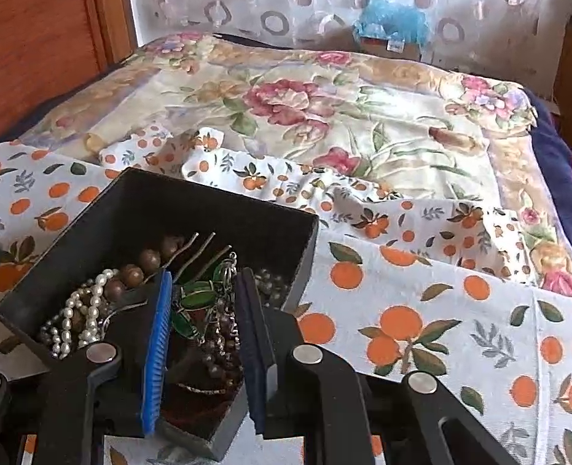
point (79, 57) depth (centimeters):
102.0
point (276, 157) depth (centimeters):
80.6
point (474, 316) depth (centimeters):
22.2
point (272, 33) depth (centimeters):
186.2
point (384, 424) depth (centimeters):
7.6
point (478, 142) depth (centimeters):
89.4
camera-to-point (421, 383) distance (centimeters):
7.7
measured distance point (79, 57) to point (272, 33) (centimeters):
116.3
